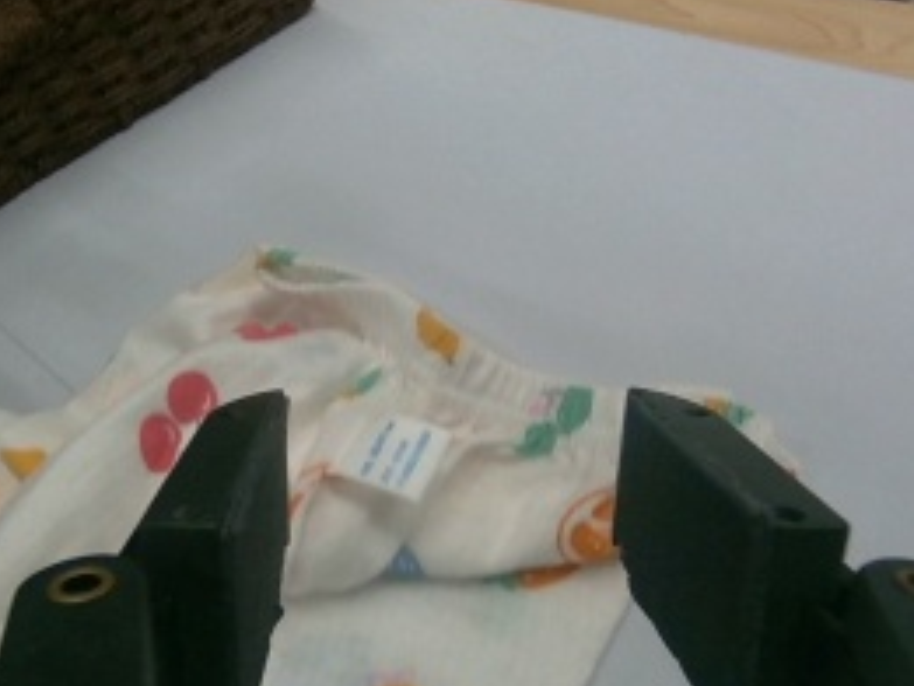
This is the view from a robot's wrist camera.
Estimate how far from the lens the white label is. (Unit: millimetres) approx. 191 millimetres
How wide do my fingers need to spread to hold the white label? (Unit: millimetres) approx. 22 millimetres
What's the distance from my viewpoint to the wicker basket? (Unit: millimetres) approx. 344 millimetres
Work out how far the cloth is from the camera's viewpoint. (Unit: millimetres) approx. 201 millimetres
